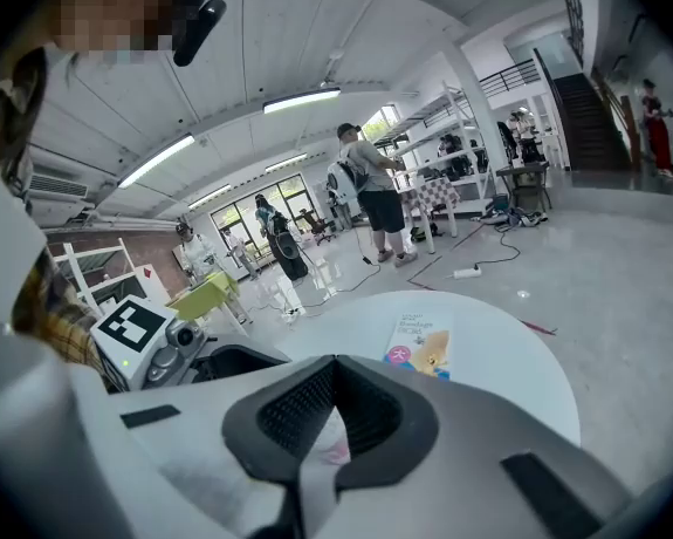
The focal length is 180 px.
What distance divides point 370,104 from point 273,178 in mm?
3231

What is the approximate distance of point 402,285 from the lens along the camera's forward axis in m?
1.603

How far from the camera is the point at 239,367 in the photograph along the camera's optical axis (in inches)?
6.94

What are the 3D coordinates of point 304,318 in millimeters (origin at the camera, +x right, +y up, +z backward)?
(-330, -507, -1798)

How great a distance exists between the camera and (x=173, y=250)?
3.788 meters

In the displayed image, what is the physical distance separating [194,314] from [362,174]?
7.101ft

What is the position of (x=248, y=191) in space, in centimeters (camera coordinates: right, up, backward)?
(-255.3, 225.7, -460.8)

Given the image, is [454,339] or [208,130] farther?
[208,130]

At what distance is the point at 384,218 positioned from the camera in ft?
5.962

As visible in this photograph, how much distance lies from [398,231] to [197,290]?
216.4 cm

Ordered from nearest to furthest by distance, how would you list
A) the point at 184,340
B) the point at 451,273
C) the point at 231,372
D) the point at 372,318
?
the point at 184,340, the point at 231,372, the point at 372,318, the point at 451,273

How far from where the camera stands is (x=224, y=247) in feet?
15.669

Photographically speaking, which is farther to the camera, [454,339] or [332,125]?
[332,125]

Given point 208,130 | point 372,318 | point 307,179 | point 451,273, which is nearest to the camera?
point 372,318

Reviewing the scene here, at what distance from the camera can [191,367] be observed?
13.8 cm

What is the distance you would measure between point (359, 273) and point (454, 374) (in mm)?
2086

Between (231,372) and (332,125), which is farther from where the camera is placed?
(332,125)

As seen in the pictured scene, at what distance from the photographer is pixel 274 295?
2.806m

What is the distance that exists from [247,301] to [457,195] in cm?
369.3

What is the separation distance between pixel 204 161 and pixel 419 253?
4107 mm

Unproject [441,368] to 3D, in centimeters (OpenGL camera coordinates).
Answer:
(12.5, -11.8, -17.6)

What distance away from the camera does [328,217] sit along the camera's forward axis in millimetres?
5144

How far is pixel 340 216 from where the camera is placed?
5330 mm
